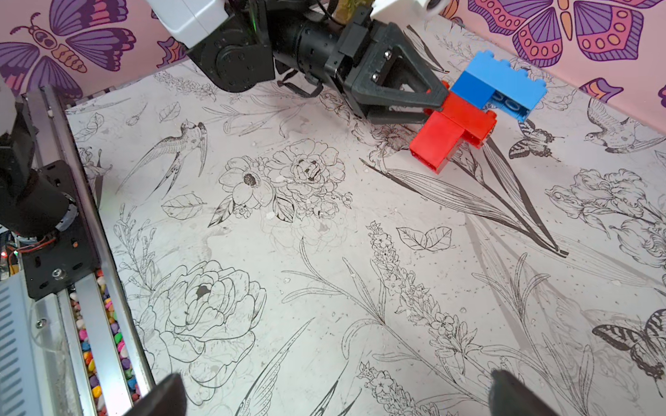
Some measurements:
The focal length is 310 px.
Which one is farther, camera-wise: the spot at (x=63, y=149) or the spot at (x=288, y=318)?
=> The spot at (x=63, y=149).
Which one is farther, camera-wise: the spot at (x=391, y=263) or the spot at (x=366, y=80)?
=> The spot at (x=391, y=263).
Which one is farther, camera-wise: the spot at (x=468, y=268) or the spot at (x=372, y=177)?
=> The spot at (x=372, y=177).
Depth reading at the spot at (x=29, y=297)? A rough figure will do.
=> Roughly 341 millimetres.
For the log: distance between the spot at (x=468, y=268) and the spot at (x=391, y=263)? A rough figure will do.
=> Roughly 86 millimetres.
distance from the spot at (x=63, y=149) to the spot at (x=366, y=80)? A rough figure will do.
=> Roughly 483 millimetres.
